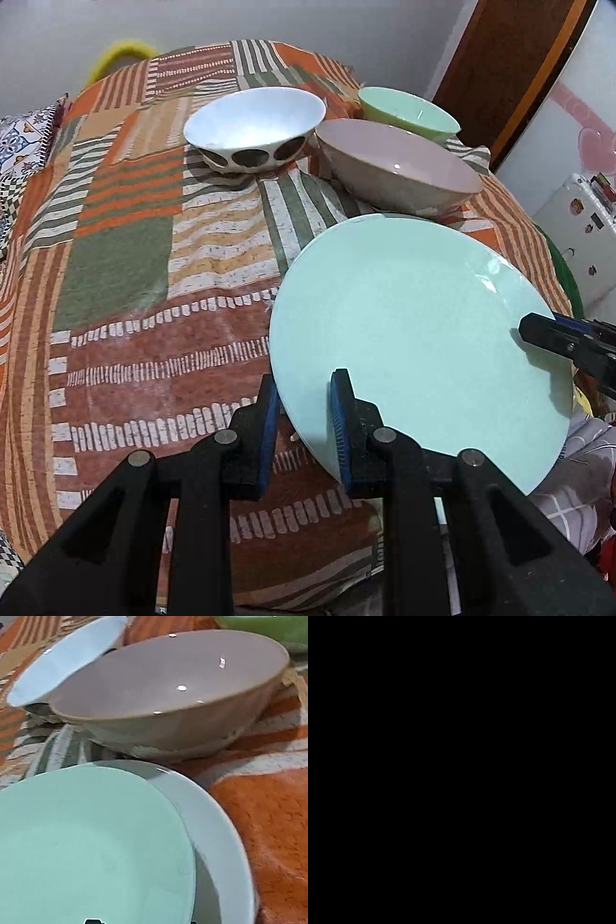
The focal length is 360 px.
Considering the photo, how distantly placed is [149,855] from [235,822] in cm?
5.8

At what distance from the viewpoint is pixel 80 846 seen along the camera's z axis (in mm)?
172

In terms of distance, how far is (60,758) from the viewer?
0.888ft

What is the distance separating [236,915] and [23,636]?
776mm

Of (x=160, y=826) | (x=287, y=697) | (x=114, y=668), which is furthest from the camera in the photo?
(x=114, y=668)

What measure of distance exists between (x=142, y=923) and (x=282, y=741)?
0.485 feet

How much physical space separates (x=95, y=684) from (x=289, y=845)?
191 mm

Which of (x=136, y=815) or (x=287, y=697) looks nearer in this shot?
(x=136, y=815)

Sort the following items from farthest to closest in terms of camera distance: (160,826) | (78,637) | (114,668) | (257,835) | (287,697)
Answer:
1. (78,637)
2. (114,668)
3. (287,697)
4. (257,835)
5. (160,826)

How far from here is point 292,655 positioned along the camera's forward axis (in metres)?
0.29

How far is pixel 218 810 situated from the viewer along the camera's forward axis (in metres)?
0.17

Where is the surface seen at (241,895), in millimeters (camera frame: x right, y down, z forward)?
(36, 49, 138)

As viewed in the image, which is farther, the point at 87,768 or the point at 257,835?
the point at 87,768

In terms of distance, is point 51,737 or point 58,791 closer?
point 58,791

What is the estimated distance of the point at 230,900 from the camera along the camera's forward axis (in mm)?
139

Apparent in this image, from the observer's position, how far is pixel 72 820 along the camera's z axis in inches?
7.23

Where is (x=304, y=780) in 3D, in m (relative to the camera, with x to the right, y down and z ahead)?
(0.079, 0.003, 0.182)

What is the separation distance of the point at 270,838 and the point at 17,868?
13.1 centimetres

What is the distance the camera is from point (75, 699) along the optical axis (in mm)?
258

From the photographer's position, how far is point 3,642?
0.76 metres

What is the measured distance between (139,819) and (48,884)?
0.183 ft

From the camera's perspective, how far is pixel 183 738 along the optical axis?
194mm

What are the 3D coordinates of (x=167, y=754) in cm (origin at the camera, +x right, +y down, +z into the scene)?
(0.8, -0.9, 20.9)
